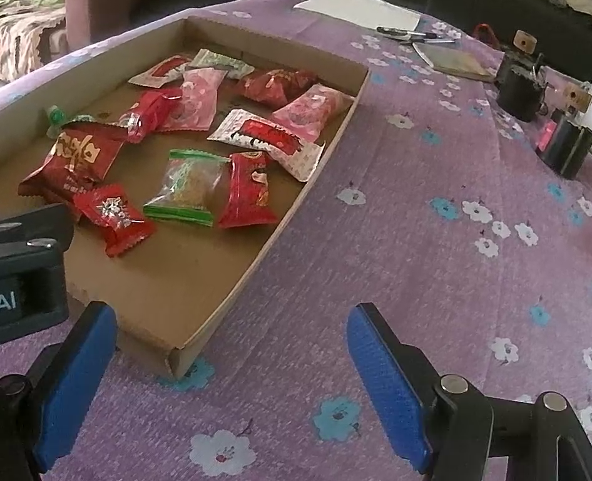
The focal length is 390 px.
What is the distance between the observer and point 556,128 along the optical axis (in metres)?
0.325

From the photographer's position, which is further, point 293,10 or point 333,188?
point 293,10

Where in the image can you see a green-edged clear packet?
(185, 187)

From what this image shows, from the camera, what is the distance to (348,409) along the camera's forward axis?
0.539 ft

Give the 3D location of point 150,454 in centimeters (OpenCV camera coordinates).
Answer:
(-5.5, 8.9, 13.2)

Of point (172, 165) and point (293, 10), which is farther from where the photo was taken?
point (293, 10)

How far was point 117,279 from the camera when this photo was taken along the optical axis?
0.587 ft

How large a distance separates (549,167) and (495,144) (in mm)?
73

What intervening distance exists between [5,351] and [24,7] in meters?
2.176

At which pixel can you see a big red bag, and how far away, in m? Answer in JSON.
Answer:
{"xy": [79, 159], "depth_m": 0.200}

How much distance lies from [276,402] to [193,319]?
5.5cm

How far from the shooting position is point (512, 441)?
0.068 metres

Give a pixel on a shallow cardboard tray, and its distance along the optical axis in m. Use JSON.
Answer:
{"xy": [190, 277], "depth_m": 0.190}

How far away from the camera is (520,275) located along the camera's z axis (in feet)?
0.788

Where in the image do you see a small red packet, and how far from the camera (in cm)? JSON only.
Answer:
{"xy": [114, 215], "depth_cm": 18.6}

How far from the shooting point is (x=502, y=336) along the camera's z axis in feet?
0.673

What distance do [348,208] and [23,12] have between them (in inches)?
81.99

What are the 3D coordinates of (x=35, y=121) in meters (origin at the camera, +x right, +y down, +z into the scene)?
(-0.189, -0.085, 0.226)

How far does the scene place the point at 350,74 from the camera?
12.89 inches

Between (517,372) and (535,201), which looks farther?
(535,201)

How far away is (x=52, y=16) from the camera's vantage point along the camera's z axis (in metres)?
1.258
